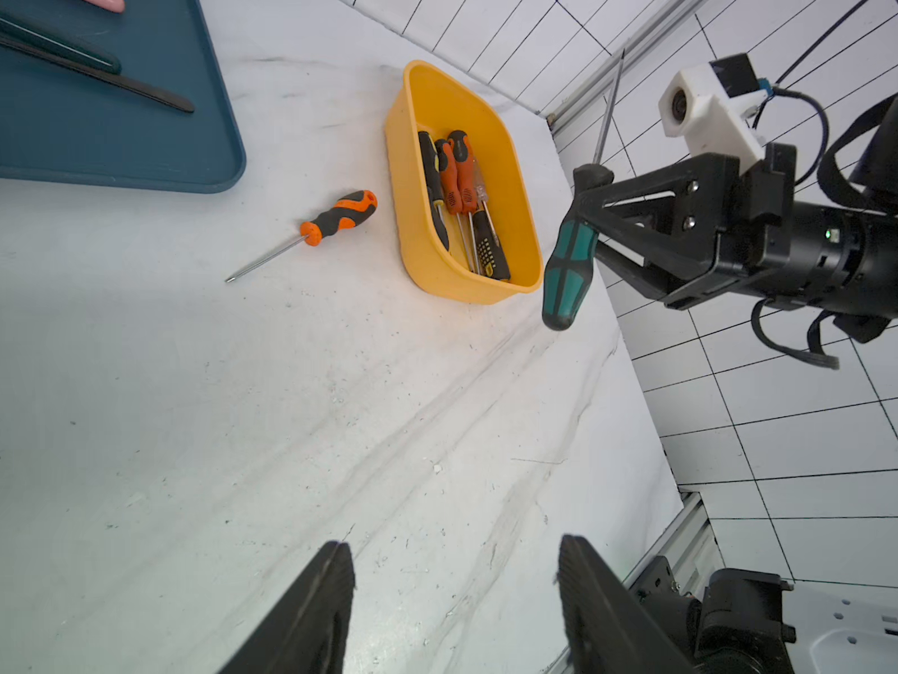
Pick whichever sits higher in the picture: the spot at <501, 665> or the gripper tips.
the gripper tips
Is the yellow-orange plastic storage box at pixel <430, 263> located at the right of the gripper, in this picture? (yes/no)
no
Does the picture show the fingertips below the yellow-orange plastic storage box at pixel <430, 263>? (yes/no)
yes
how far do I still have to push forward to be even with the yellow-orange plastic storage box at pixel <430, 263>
0.269 m
